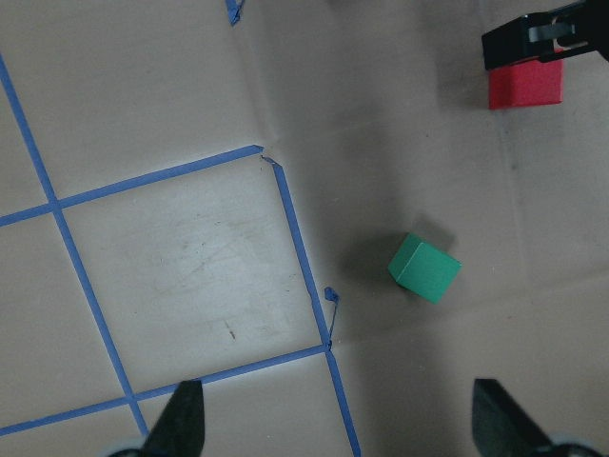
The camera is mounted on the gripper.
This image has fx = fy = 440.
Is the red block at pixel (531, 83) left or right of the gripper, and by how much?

Should be 19 cm to the right.

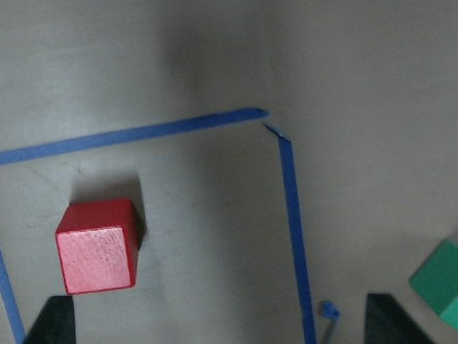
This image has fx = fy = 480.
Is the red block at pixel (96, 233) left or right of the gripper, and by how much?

Should be 8 cm to the left.

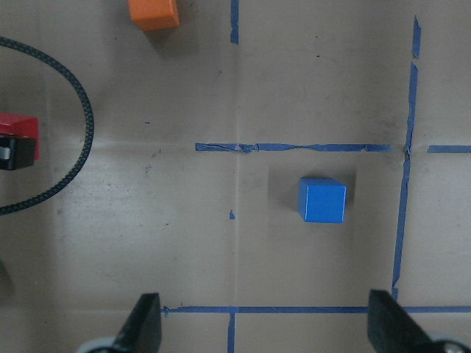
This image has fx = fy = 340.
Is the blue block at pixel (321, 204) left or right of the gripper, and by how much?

Should be 9 cm to the right.

